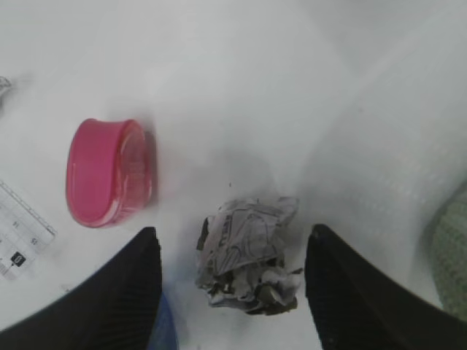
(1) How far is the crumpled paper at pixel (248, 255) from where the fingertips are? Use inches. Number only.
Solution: 0.3
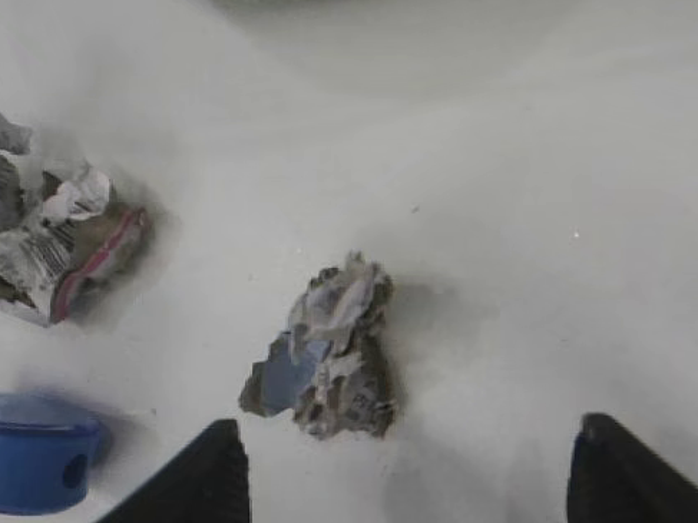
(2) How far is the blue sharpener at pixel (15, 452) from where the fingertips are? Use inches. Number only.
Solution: 3.4
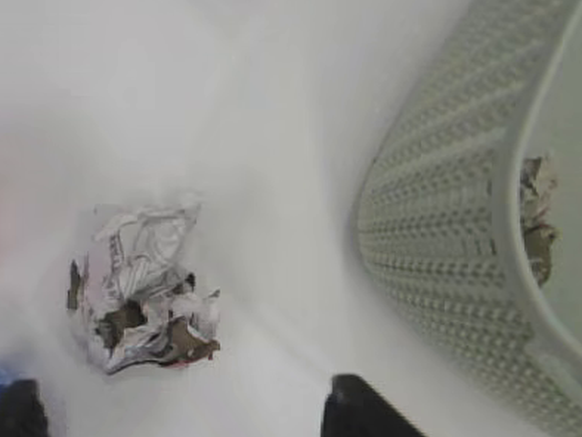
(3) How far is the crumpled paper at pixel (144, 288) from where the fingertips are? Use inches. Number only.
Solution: 2.8
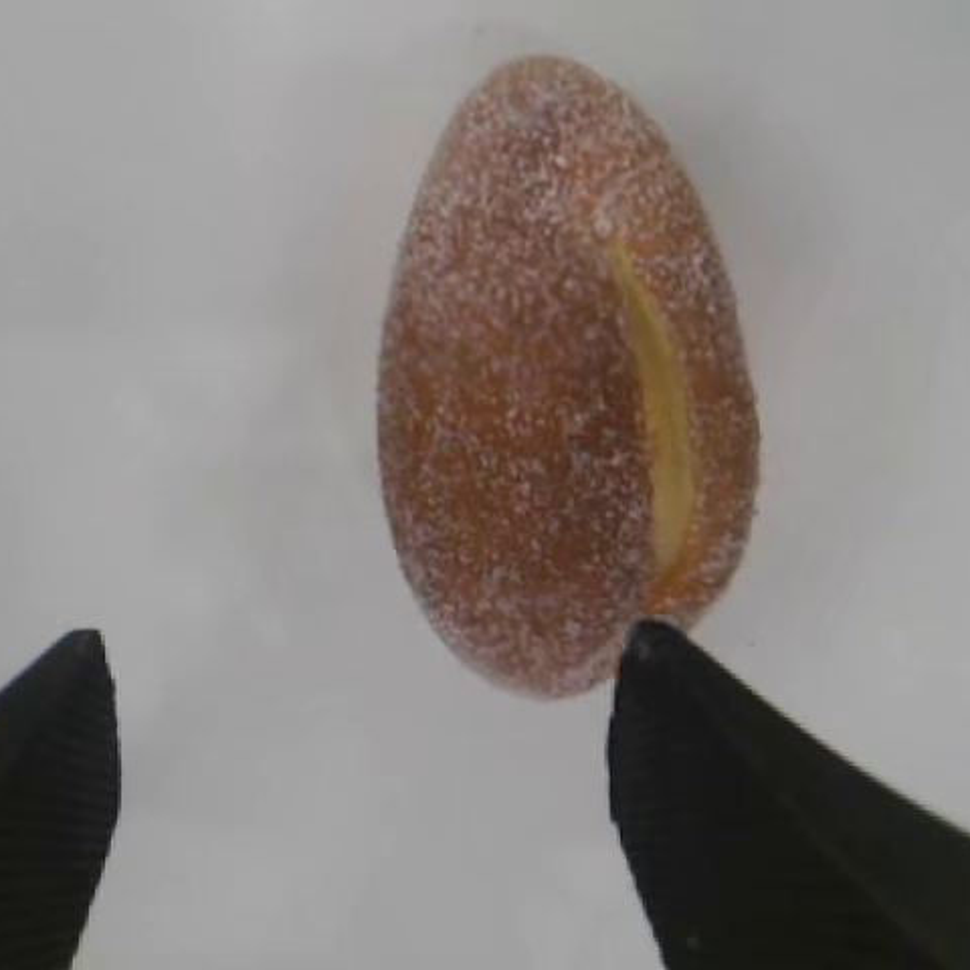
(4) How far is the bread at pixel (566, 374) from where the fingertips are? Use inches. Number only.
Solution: 2.1
